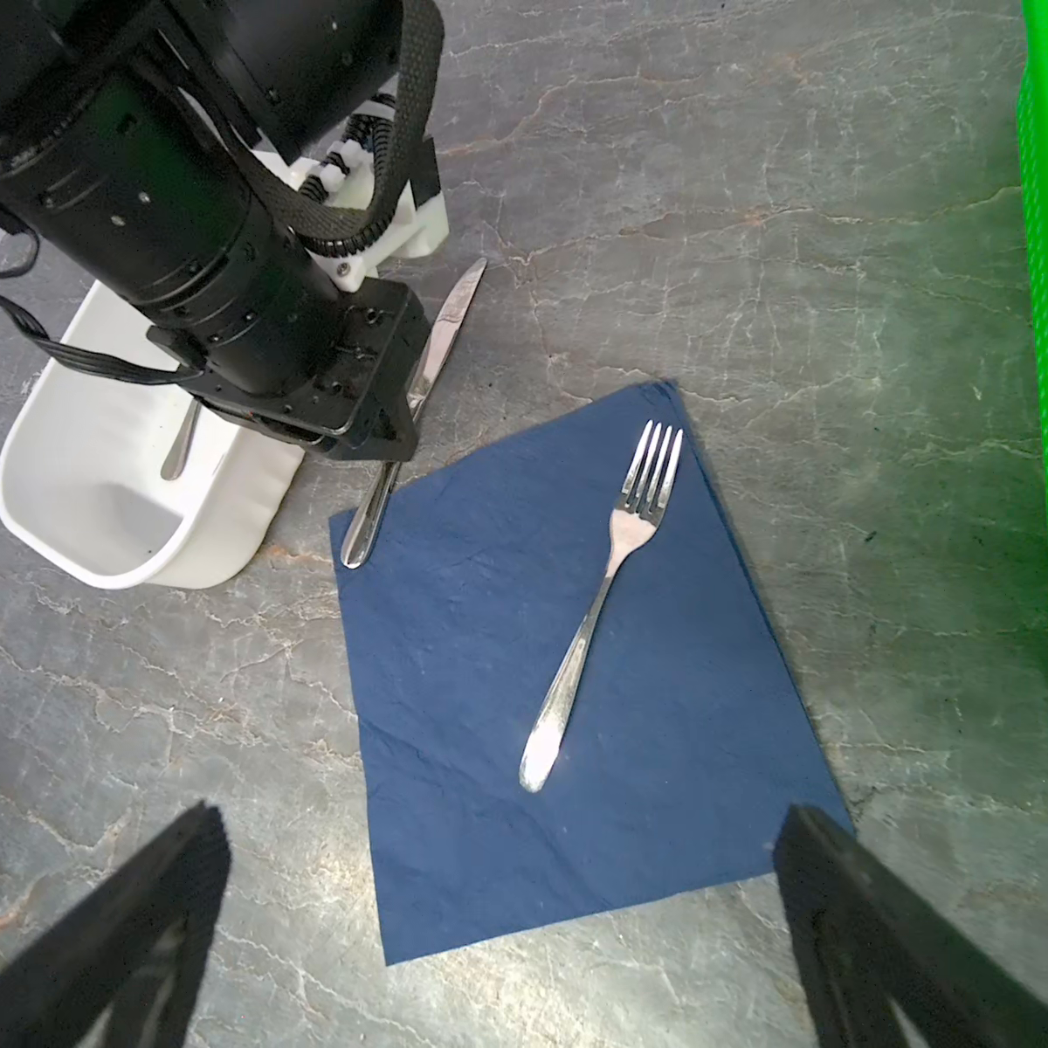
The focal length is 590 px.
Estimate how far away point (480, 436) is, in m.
0.32
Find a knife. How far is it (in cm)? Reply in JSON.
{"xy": [449, 317], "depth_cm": 35.5}
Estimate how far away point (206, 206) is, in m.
0.18
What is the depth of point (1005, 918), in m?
0.20
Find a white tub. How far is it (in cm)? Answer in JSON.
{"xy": [213, 544], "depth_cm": 30.4}
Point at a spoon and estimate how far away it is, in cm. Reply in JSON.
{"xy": [181, 444], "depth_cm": 38.8}
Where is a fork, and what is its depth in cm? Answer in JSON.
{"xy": [600, 608], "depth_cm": 27.2}
